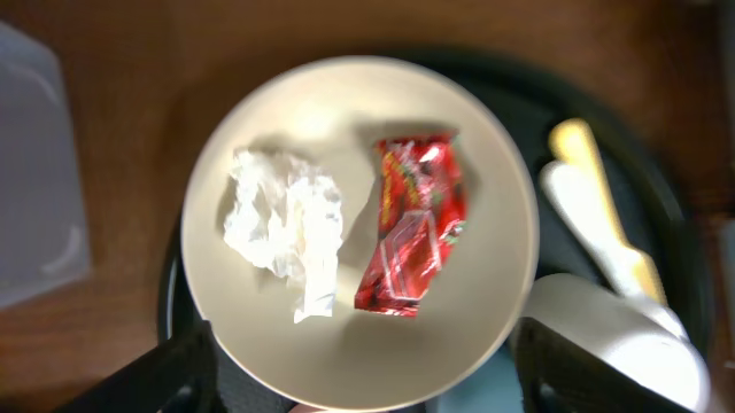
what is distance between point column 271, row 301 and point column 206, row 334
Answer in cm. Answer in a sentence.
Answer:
As the crow flies, point column 271, row 301 to point column 206, row 334 is 17.2 cm.
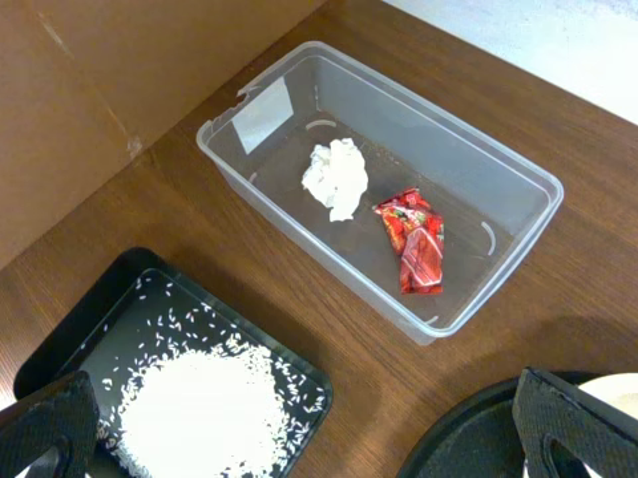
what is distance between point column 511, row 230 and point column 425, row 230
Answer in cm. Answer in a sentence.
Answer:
As the crow flies, point column 511, row 230 to point column 425, row 230 is 9.9 cm.
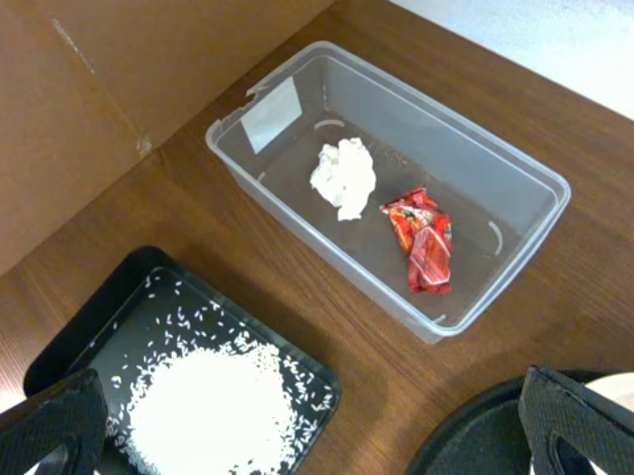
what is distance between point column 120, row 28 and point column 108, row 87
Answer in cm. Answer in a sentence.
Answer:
As the crow flies, point column 120, row 28 to point column 108, row 87 is 6.4 cm.
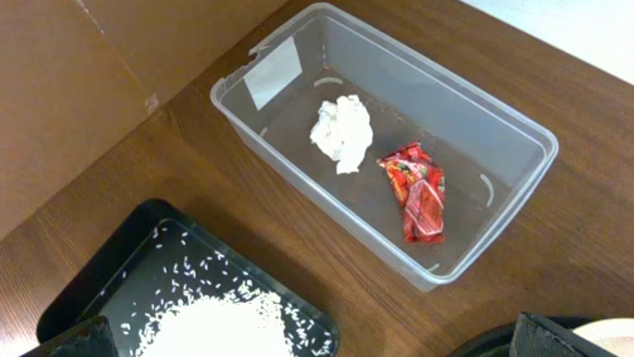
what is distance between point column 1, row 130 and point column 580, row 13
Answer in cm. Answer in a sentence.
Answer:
As the crow flies, point column 1, row 130 to point column 580, row 13 is 67.7 cm.
